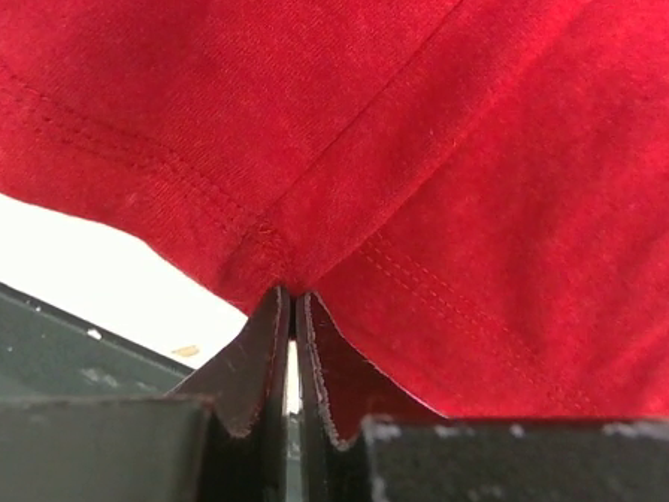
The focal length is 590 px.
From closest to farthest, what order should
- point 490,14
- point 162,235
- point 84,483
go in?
point 84,483 < point 490,14 < point 162,235

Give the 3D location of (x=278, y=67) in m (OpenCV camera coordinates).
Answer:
(-0.012, -0.040, 0.127)

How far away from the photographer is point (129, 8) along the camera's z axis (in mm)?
119

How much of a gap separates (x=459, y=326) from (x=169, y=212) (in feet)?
0.27

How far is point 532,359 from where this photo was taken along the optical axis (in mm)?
169

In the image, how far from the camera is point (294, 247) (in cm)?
14.2

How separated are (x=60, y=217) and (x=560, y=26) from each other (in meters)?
0.13

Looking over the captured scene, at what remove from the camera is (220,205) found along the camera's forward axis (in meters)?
0.14

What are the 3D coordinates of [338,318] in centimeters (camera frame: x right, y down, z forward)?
(0.1, 1.8, 15.7)

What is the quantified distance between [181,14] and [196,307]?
8.2cm

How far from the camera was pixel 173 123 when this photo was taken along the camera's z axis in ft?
0.44

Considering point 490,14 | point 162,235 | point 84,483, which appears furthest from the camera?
point 162,235

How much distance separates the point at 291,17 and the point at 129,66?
0.124 ft

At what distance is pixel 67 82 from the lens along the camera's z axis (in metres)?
0.13

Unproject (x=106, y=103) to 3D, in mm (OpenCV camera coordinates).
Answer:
(-52, -33, 129)

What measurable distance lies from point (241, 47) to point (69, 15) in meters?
0.04

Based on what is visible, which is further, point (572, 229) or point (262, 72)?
point (572, 229)

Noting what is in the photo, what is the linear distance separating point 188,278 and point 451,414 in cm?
8.7

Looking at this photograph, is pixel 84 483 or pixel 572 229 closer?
pixel 84 483

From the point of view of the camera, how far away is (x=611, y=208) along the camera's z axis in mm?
146

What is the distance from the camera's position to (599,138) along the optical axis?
0.14 m

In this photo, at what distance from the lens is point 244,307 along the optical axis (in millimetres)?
153

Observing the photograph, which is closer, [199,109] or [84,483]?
[84,483]
